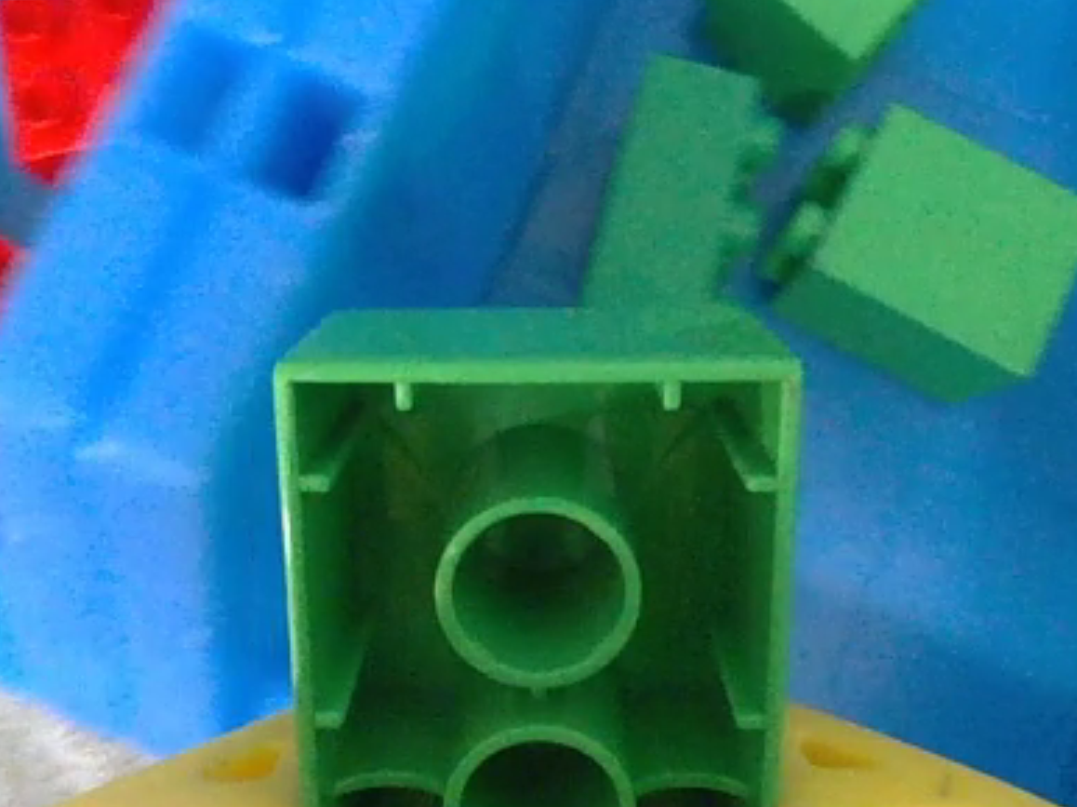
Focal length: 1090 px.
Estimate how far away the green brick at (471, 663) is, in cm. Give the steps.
Real span ≈ 3.0 cm
Endpoints: (297, 663), (785, 663)
Span in the image = 785 - 297 = 488 px
Distance = focal length × real span / span in the image = 1090 × 3.0 / 488 = 6.7 cm
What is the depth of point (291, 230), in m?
0.09
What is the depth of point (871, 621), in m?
0.19
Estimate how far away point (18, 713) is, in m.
0.19
